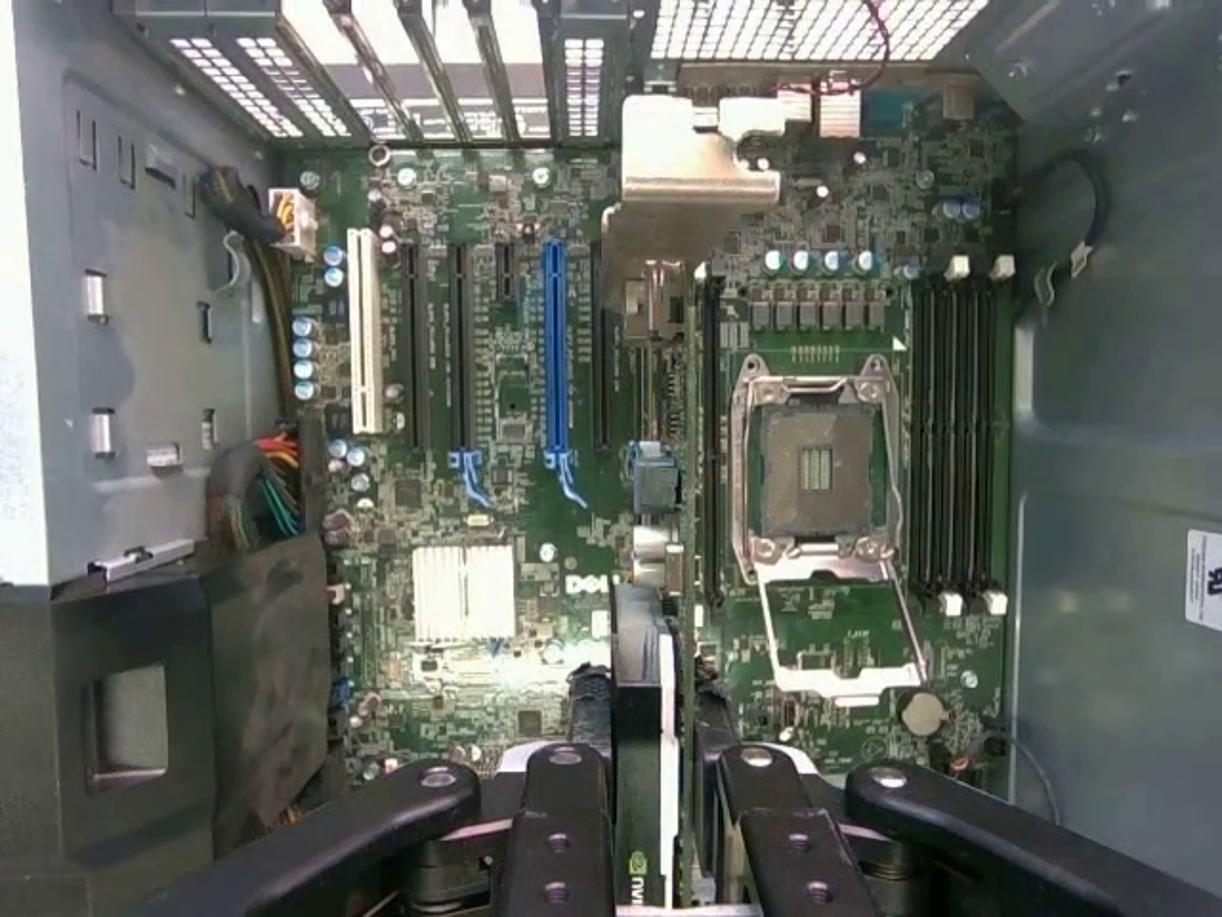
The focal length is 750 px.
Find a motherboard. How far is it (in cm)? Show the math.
Pixel: (520, 438)
Endpoints: (329, 451), (1007, 431)
Size in the image = √((1007 - 329)² + (451 - 431)²) = 678 px
Actual size ≈ 30.3 cm
Distance from the camera = focal length · actual size / size in the image = 750 · 30.3 / 678 = 33.5 cm
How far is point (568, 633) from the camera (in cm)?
34.0
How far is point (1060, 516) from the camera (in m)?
0.310
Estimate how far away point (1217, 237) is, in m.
0.225
